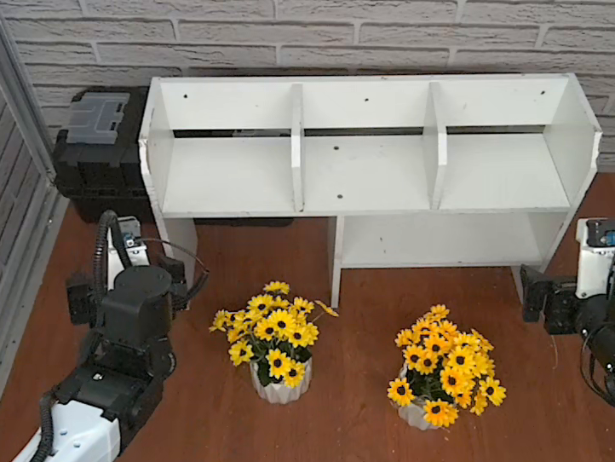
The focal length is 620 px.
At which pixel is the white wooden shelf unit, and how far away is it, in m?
(413, 168), 0.894 m
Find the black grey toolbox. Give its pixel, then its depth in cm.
(97, 159), 102.6 cm
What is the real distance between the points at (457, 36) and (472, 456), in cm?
67.6
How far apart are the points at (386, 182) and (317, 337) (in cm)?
24.9
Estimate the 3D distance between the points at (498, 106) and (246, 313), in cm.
46.1
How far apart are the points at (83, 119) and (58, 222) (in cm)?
21.8
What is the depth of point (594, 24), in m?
1.034
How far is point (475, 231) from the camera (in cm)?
96.8
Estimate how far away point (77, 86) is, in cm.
114.0
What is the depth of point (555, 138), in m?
0.904
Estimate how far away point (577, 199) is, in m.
0.839
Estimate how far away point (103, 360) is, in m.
0.629
